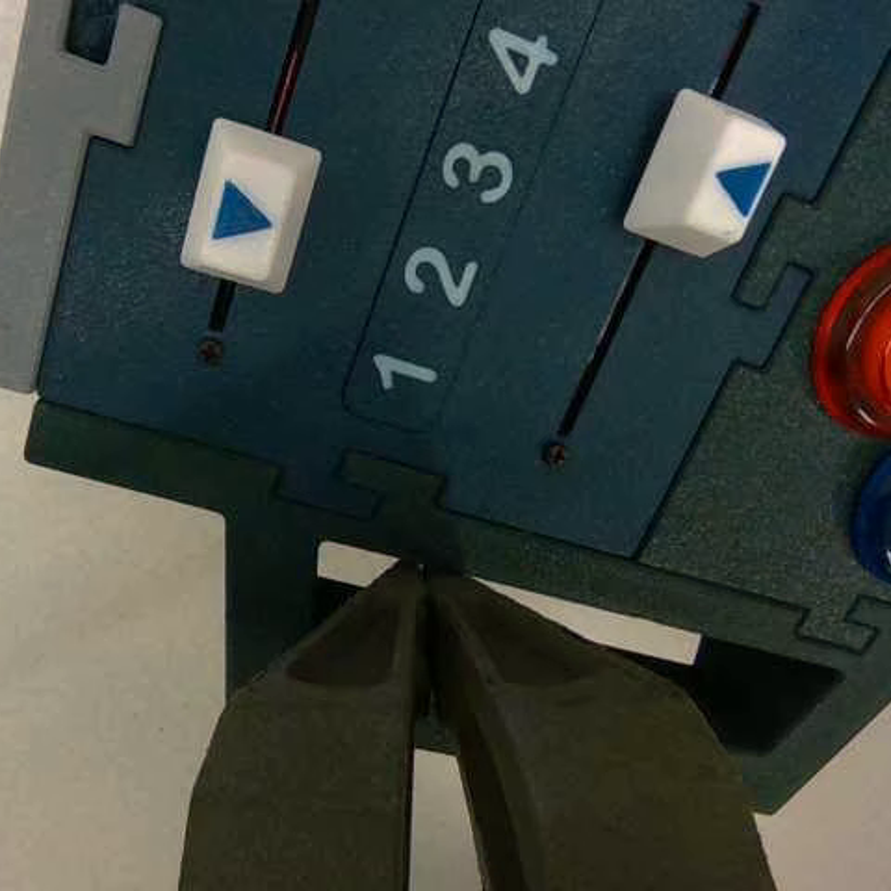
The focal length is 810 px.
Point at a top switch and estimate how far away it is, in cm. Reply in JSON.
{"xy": [717, 147], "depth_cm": 9.9}
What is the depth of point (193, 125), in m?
0.103
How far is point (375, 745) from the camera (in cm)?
7.7
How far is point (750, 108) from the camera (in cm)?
11.1
